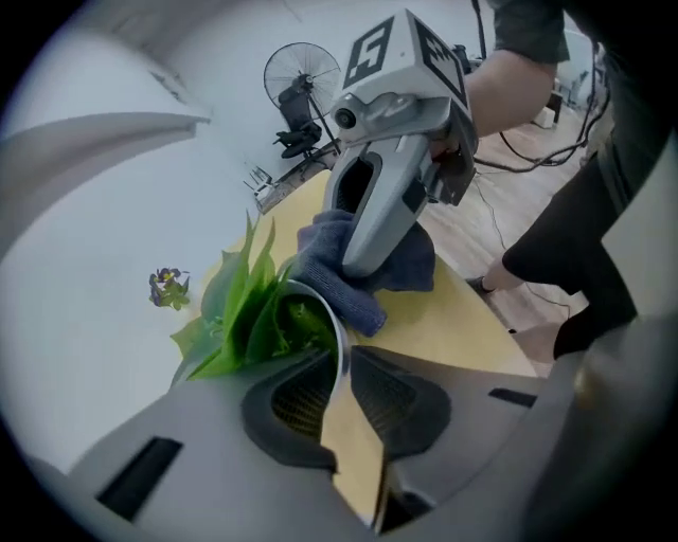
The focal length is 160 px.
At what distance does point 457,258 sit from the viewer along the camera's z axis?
864 millimetres

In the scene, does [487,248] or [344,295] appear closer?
[344,295]

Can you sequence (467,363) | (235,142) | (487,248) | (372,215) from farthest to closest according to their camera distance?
(235,142) > (487,248) > (467,363) > (372,215)

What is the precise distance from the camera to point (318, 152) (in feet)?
7.432

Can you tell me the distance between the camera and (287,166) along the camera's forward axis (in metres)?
2.381

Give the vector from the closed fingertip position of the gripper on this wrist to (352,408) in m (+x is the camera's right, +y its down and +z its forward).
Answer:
(0.005, 0.097, 0.031)

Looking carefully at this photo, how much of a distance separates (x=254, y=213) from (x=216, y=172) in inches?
22.07

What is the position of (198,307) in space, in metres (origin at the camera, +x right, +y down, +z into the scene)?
(-0.371, 0.099, 0.334)

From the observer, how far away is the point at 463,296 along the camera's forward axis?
0.149 meters

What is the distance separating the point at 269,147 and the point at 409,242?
2979mm

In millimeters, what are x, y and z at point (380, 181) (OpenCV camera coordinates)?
(25, -53, 87)

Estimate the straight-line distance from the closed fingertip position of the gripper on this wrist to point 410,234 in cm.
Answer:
9.3

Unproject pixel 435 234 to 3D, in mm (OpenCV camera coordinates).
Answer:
(658, -245, 986)

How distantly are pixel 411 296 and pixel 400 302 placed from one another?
0.014m

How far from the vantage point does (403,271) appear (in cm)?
11.7

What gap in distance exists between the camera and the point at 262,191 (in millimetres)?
1683

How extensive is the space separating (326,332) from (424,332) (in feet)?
0.363

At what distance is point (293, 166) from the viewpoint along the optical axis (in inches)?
95.60

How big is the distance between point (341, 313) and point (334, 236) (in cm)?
5.1

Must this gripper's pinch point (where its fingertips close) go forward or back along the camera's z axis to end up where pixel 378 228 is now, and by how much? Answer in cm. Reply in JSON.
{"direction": "back", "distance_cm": 2.2}

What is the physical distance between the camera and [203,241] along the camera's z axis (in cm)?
64.2

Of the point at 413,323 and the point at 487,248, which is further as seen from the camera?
the point at 487,248

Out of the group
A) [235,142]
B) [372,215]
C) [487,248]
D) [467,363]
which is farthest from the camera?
[235,142]

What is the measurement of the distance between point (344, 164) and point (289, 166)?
2.958 metres

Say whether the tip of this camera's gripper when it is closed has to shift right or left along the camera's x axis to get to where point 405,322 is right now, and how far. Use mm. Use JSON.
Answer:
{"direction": "right", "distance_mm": 64}

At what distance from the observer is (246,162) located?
1978 mm

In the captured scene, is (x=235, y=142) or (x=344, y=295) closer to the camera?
(x=344, y=295)
